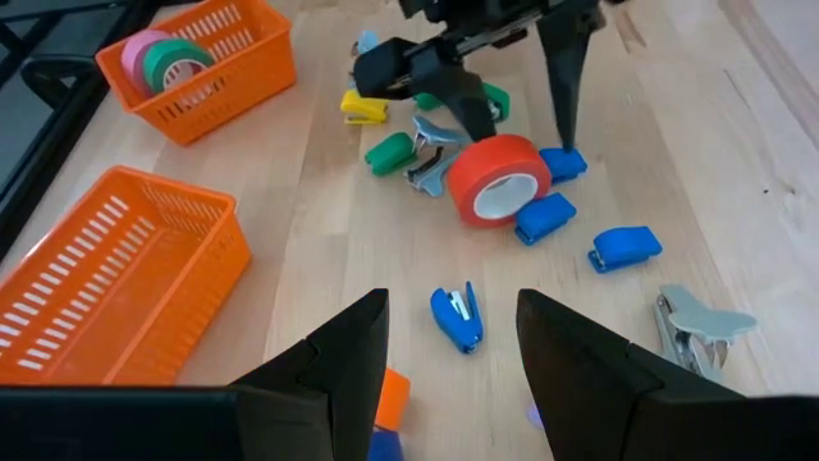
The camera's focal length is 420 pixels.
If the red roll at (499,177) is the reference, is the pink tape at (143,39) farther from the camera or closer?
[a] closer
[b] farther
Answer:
[b]
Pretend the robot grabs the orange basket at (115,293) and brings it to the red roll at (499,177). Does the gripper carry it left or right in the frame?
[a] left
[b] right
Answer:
[b]
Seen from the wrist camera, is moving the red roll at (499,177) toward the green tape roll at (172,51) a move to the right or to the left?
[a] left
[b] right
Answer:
[a]
